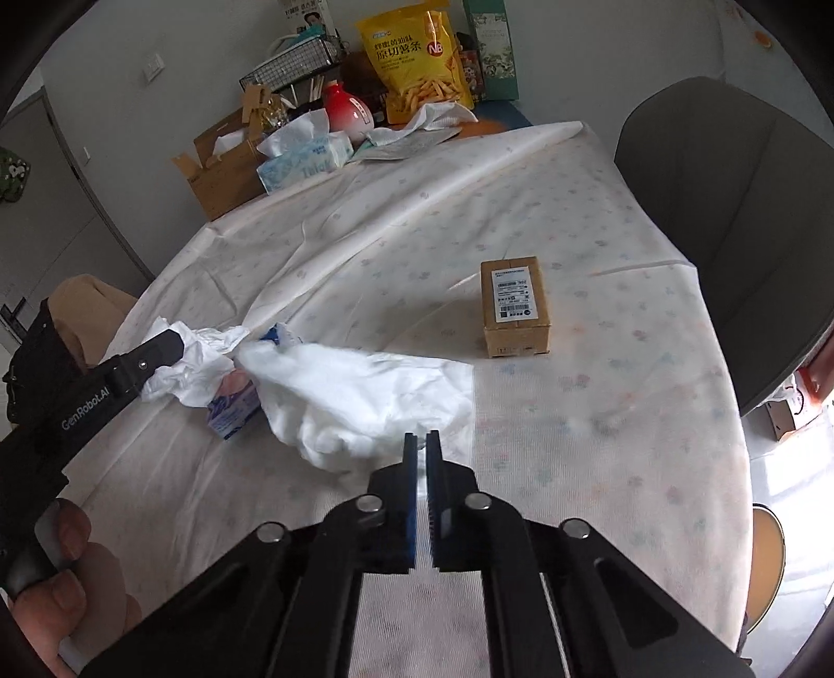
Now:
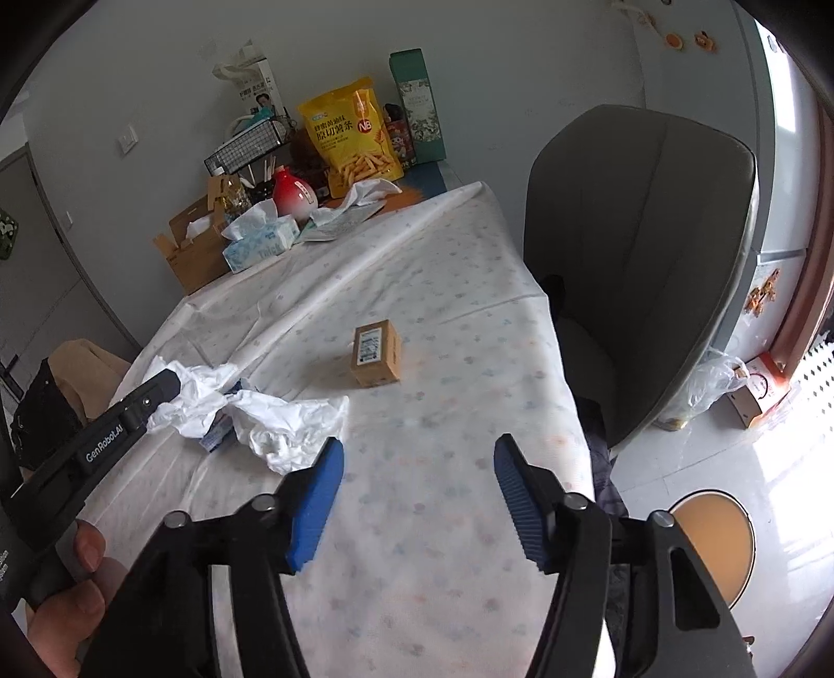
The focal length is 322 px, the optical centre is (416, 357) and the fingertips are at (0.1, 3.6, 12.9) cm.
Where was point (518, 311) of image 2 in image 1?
[677, 279]
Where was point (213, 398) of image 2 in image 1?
[220, 363]
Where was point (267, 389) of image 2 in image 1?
[319, 343]
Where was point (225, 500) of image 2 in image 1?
[253, 500]
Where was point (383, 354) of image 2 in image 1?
[541, 309]
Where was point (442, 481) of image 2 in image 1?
[627, 523]
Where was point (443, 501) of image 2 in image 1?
[628, 554]
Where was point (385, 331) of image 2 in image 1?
[535, 274]
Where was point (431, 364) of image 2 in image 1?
[591, 333]
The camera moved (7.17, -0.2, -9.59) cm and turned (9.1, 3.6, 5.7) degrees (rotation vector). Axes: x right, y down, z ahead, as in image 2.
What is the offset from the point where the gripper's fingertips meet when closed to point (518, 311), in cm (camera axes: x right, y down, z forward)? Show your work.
In image 1: (677, 279)
Lens distortion: too large to triangulate
Estimated depth ~ 27.5 cm
Right of the camera ~ 9.1 cm
Down from the camera ~ -4.2 cm
Offset = (right, down, depth) - fingertips = (9.1, -4.2, 27.5) - (0.1, 3.6, 12.9) = (9.0, -7.8, 14.6) cm
Between the fingers? no
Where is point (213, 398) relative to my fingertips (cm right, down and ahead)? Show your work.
In image 1: (220, 363)
Lens distortion: too large to triangulate
Estimated depth ~ 17.6 cm
Right of the camera ~ -13.1 cm
Down from the camera ~ 2.6 cm
Offset = (right, down, depth) - fingertips = (-13.1, 2.6, 17.6) - (0.1, 3.6, 12.9) = (-13.2, -1.0, 4.7) cm
Between the fingers? no
